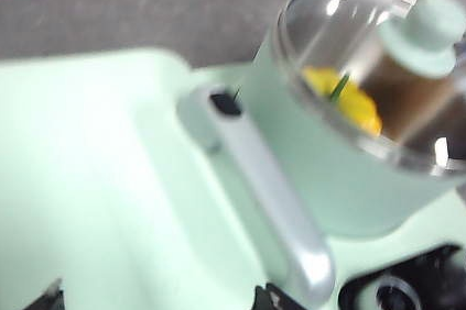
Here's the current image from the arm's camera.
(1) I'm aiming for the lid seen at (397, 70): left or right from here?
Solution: right
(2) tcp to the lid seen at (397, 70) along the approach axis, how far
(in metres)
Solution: 0.190
